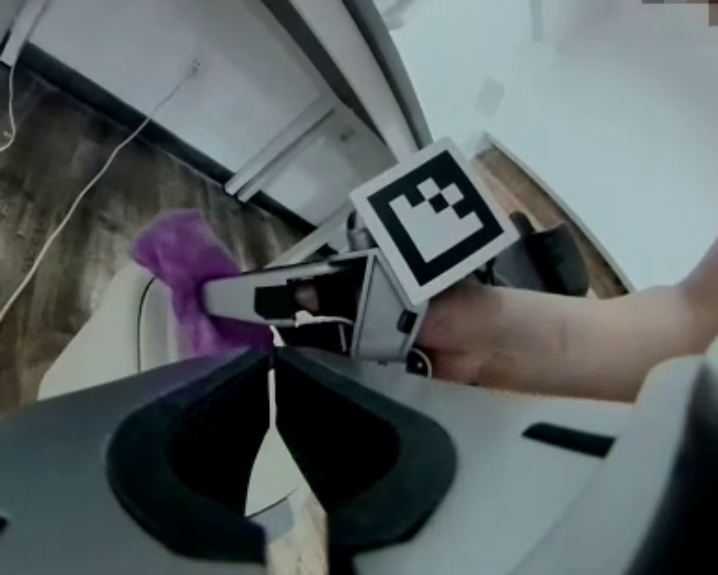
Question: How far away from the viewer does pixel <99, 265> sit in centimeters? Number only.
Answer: 48.6

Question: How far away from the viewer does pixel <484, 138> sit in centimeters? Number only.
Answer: 176.8

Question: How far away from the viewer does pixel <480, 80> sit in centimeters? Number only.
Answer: 146.4

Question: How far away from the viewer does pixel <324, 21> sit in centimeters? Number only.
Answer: 24.3

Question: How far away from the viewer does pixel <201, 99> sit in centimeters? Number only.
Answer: 80.6

